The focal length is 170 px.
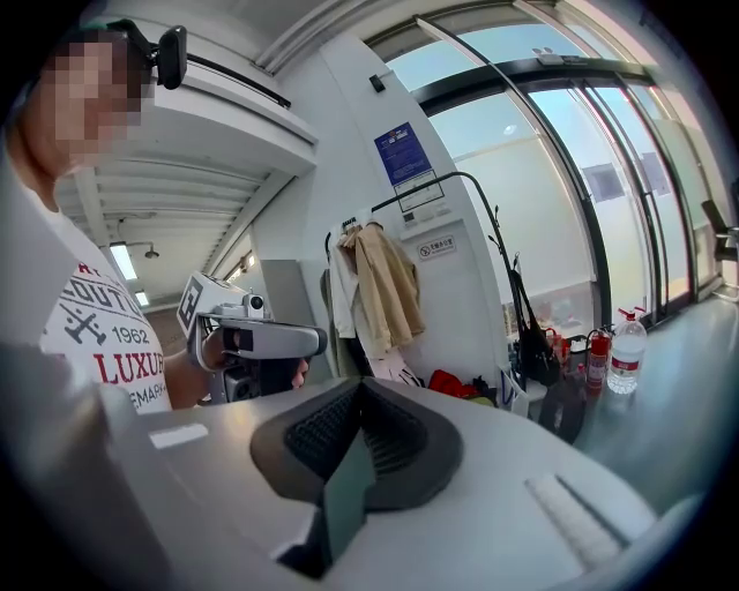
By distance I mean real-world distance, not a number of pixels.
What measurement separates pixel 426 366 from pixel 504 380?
1.889 feet

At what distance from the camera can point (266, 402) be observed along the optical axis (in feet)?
0.218

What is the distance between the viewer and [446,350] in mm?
1190

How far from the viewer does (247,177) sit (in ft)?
5.060

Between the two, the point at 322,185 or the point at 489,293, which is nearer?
the point at 489,293

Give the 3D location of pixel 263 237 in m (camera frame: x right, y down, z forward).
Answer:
(-1.358, -0.739, 2.022)

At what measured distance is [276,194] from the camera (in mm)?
1794

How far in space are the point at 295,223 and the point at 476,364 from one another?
209.6cm

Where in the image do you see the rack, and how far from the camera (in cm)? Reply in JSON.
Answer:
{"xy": [501, 248], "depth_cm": 75.2}

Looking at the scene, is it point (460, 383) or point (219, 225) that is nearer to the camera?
point (460, 383)

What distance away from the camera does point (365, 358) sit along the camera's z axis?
108.6 centimetres

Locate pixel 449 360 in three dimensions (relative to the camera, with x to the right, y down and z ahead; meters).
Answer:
(0.611, 0.502, 1.185)

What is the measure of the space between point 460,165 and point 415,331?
1453mm

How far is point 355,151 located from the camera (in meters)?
1.246

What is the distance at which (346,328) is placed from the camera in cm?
91.3

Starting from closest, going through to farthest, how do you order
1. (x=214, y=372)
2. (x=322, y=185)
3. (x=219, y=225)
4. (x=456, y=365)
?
(x=214, y=372), (x=456, y=365), (x=322, y=185), (x=219, y=225)

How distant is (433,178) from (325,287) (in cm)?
109.5

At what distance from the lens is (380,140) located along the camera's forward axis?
1119 mm
